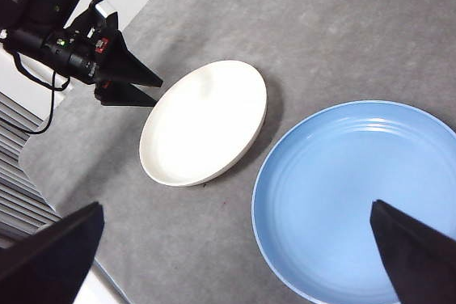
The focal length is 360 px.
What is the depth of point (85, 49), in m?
0.44
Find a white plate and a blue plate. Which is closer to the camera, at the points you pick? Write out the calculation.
White plate: pixel (204, 124), depth: about 50.5 cm
Blue plate: pixel (356, 154), depth: about 36.4 cm
Comparison: 36.4 < 50.5
Answer: blue plate
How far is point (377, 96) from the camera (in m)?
0.40
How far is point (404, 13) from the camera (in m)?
0.44
